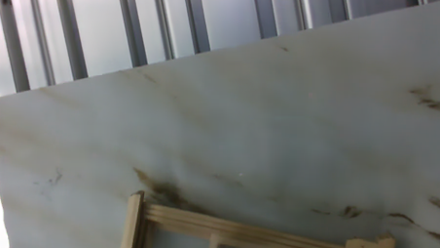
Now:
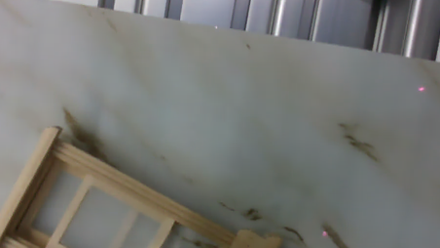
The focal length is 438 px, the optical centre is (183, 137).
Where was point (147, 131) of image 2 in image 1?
[216, 164]
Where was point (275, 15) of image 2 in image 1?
[301, 8]
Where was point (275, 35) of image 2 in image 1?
[308, 26]
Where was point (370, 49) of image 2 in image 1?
[414, 3]
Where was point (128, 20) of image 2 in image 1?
[164, 69]
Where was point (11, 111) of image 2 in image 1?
[92, 187]
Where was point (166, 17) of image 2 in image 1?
[197, 52]
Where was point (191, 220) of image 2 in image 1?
[287, 237]
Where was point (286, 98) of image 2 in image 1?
[342, 85]
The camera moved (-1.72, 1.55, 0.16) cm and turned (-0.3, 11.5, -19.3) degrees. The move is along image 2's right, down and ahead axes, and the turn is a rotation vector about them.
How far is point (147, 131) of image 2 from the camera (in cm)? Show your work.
Match in image 1: (216, 164)
Lens distortion: small
With the camera's turn undone = (216, 164) rotated by (0.3, -11.5, 19.3) degrees = (119, 157)
Shift in x = 119 - 147 = -28 px
Pixels from centre = 119 - 183 = -64 px
Depth = (focal length * move right - pixels from centre * move ahead) / shift = (438 * (-1.72) - (-64) * 0.16) / (-28) = (-753.36 - (-10.24)) / (-28) = -743.12 / (-28) = 26.5 cm
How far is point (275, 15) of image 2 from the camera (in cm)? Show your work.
Match in image 1: (301, 8)
Lens distortion: small
With the camera's turn undone = (301, 8) rotated by (0.3, -11.5, 19.3) degrees = (247, 41)
Shift in x = 247 - 275 = -28 px
Pixels from centre = 247 - 183 = 64 px
Depth = (focal length * move right - pixels from centre * move ahead) / shift = (438 * (-1.72) - 64 * 0.16) / (-28) = (-753.36 - 10.24) / (-28) = -763.6 / (-28) = 27.3 cm
